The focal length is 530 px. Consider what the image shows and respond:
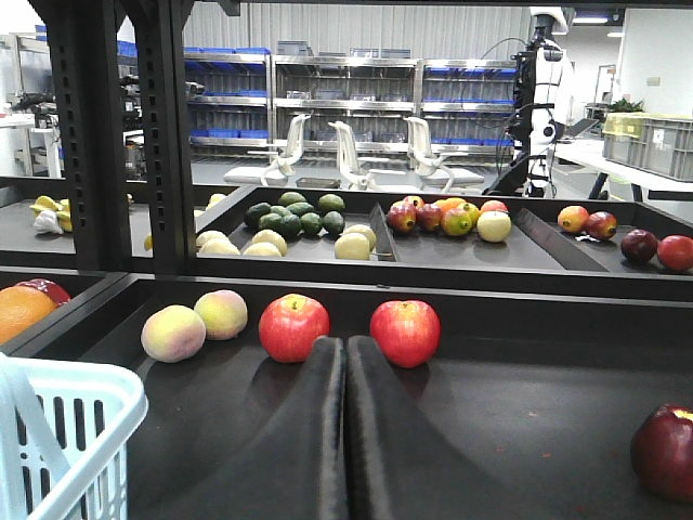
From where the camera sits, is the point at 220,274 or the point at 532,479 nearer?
the point at 532,479

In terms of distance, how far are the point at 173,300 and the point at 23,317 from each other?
20.7 centimetres

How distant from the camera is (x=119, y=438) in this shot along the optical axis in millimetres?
351

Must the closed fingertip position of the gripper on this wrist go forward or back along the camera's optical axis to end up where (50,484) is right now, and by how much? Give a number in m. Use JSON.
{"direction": "forward", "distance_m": 0.307}

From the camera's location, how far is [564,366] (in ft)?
2.47

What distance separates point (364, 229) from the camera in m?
1.16

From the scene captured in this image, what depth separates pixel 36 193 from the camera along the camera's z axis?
5.528 ft

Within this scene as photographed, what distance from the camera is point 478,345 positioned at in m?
0.81

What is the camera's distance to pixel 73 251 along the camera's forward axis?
1202mm

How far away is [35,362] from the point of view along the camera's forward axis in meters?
0.42

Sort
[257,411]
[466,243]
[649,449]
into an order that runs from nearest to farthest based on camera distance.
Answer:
[649,449] → [257,411] → [466,243]

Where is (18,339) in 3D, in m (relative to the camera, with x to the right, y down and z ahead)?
(-0.387, 0.116, 0.646)

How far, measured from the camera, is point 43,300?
2.467 feet

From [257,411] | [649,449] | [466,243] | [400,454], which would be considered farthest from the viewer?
[466,243]

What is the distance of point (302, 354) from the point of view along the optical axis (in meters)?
0.72

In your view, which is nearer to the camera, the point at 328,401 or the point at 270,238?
the point at 328,401

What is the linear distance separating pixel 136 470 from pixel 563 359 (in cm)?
57.4

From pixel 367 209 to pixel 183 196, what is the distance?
2.598ft

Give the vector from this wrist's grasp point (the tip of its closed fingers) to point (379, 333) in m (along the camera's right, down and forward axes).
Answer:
(0.048, 0.093, 0.605)

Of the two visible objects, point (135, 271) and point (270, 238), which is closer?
point (135, 271)

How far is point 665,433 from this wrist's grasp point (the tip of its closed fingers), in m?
0.49

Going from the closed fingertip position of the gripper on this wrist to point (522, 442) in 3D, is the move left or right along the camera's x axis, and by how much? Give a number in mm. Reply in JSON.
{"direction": "right", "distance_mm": 193}

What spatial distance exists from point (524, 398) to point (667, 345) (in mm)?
297

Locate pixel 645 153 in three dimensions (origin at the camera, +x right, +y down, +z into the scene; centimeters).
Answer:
(121.8, -36.0, 217.9)

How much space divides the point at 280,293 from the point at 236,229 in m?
0.58

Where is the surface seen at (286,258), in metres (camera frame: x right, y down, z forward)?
(-0.102, 0.028, 0.952)

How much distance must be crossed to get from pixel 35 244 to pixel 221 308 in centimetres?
70.9
